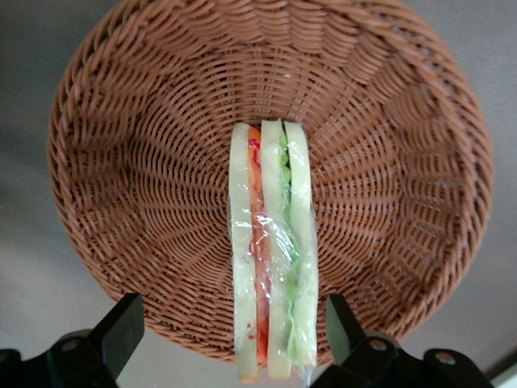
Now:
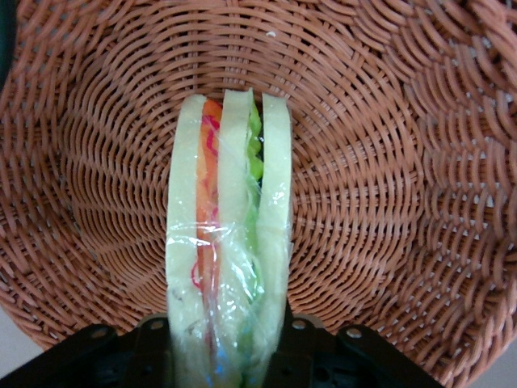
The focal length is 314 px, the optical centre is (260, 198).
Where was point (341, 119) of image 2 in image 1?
[339, 132]
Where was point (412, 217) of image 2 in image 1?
[395, 197]
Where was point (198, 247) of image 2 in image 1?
[253, 229]
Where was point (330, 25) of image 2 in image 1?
[328, 67]
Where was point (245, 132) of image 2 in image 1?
[278, 150]
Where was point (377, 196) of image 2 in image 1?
[368, 184]
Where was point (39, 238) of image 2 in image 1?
[118, 232]
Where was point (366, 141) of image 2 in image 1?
[358, 146]
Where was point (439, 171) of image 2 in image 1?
[410, 164]
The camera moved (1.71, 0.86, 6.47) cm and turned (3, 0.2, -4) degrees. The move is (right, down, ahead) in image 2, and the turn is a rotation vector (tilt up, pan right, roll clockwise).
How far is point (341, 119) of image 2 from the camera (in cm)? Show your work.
Match in image 1: (339, 132)
Lens distortion: small
Without the rotation = (339, 132) rotated by (-3, -0.2, 4) degrees = (341, 155)
Disparity in y = 155 - 119 = 36 px
Pixels from centre = 155 - 198 = -43 px
Depth = (focal length * move down - pixels from centre * move ahead) / disparity = (314 * 0.86 - (-43) * 6.47) / 36 = (270.04 - (-278.21)) / 36 = 548.25 / 36 = 15.2 cm
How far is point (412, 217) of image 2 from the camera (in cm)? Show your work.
Match in image 1: (395, 197)
Lens distortion: small
Without the rotation = (395, 197) rotated by (-3, -0.2, 4) degrees = (393, 223)
Disparity in x = 393 - 412 = -19 px
Pixels from centre = 393 - 260 = 133 px
Depth = (focal length * move right - pixels from centre * move ahead) / disparity = (314 * 1.71 - 133 * 6.47) / (-19) = (536.94 - 860.51) / (-19) = -323.57 / (-19) = 17.0 cm
